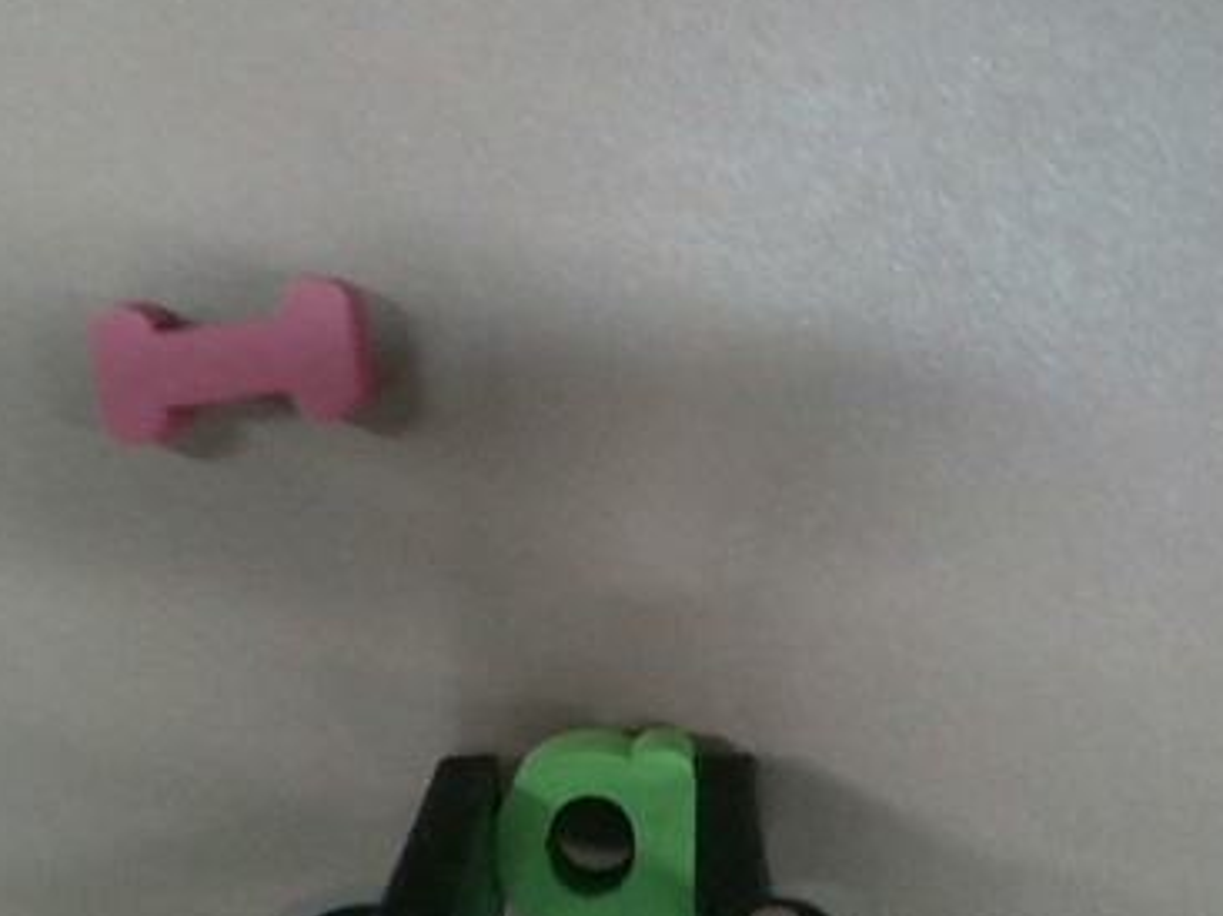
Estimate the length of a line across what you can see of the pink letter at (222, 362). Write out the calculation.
Real size ≈ 3.2 cm
Opposite edges: (96, 377), (375, 345)
Size in the image = √((375 − 96)² + (377 − 345)²) = 281 px
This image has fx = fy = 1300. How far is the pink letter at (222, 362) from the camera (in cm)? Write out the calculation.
Distance from the camera = focal length × real size ÷ size in the image = 1300 × 3.2 ÷ 281 = 14.8 cm
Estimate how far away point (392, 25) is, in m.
0.154
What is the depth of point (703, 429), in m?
0.156
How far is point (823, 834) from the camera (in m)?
0.159
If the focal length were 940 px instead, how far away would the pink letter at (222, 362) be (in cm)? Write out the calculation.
Distance from the camera = focal length × real size ÷ size in the image = 940 × 3.2 ÷ 281 = 10.7 cm
